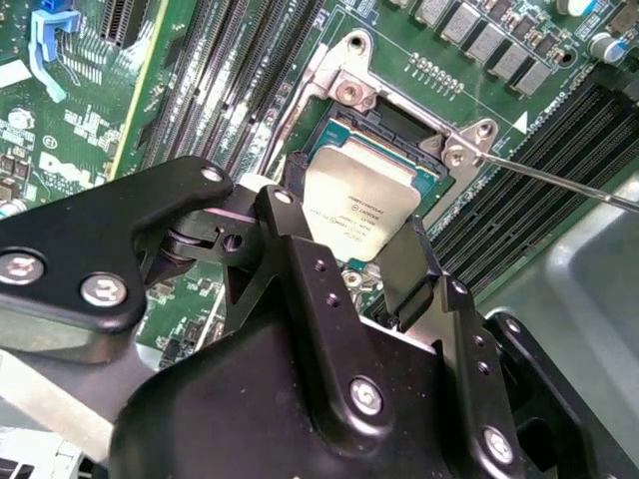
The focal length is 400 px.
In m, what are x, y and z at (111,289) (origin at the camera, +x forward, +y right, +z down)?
(0.062, -0.033, 0.008)

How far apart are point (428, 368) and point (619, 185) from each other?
0.13 m

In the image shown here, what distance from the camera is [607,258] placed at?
15.5 cm

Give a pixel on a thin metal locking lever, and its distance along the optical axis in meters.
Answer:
[558, 180], 0.112 meters

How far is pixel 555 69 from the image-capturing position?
13.1cm

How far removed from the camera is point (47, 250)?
0.06m

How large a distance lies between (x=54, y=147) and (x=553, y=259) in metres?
0.21

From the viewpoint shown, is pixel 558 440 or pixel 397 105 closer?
pixel 558 440

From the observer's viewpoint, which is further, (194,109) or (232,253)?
(194,109)

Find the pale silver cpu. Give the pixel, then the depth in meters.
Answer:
(363, 200), 0.147 meters

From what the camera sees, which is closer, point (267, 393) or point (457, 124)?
point (267, 393)

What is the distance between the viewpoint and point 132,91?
0.14 m

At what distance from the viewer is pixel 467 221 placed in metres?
0.16

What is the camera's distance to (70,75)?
0.14 m

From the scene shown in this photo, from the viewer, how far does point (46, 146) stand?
0.495ft

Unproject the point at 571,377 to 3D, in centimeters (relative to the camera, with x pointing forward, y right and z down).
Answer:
(14.5, 9.4, 5.2)

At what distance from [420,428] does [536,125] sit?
0.395 feet

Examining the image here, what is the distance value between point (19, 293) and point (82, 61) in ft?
0.36

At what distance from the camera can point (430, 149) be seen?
0.15 m
